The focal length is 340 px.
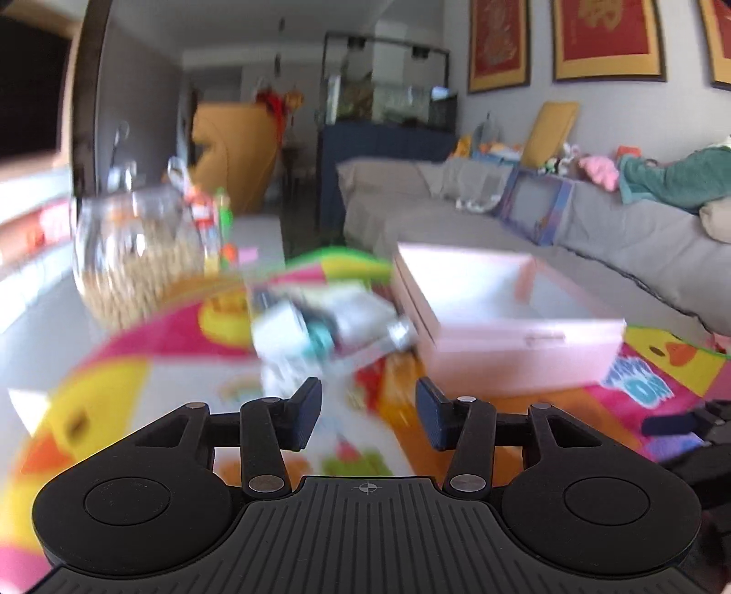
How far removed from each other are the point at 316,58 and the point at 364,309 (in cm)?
549.9

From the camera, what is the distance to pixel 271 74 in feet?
14.129

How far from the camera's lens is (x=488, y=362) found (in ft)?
0.825

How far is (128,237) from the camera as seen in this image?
47.2 cm

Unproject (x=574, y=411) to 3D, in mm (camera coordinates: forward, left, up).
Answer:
(245, -179, -95)

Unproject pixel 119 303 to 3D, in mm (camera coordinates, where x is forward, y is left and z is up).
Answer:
(452, 405, -2)

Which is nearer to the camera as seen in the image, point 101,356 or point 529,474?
point 529,474

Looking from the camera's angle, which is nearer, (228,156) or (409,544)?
(409,544)

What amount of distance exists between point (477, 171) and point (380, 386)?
1.779m

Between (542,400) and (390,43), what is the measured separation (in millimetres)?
2806

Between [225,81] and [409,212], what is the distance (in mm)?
4845

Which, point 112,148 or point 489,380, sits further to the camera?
point 112,148

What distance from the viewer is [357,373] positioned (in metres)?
0.289

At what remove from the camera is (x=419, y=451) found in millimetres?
213

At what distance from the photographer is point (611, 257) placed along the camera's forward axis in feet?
3.068

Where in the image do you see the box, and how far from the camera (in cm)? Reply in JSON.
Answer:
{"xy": [516, 352], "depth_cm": 25.0}

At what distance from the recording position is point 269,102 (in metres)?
1.698

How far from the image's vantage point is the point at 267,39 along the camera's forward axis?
12.662 ft
